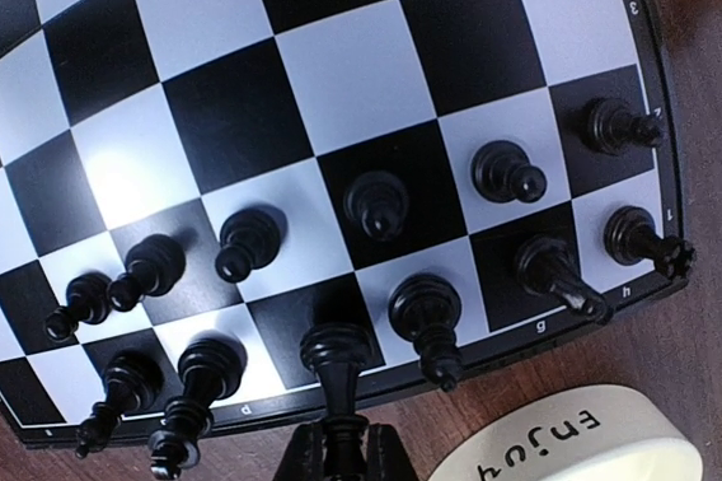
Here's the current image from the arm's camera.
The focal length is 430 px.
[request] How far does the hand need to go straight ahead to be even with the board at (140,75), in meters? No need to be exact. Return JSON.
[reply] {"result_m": 0.04}
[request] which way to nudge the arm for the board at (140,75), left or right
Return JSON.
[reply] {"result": "left"}
